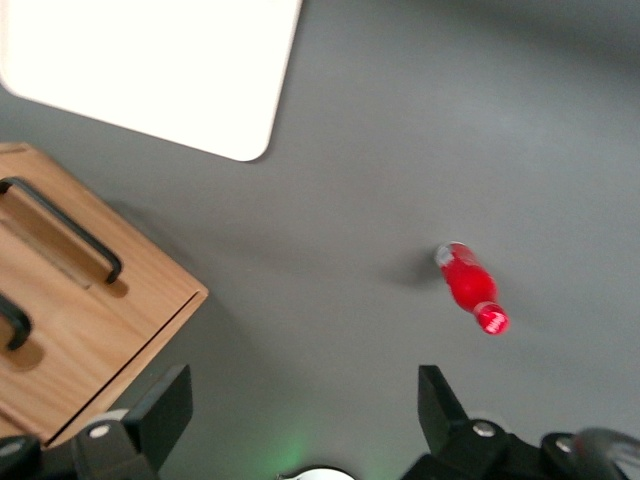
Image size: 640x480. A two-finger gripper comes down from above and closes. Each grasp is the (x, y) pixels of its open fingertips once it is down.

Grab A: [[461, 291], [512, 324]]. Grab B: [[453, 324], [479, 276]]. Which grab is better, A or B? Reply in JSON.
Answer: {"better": "A", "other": "slips"}

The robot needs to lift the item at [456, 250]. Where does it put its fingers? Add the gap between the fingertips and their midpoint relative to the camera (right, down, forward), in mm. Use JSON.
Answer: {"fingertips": [[462, 318], [504, 294]], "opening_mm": 50, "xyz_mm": [170, 71, 412]}

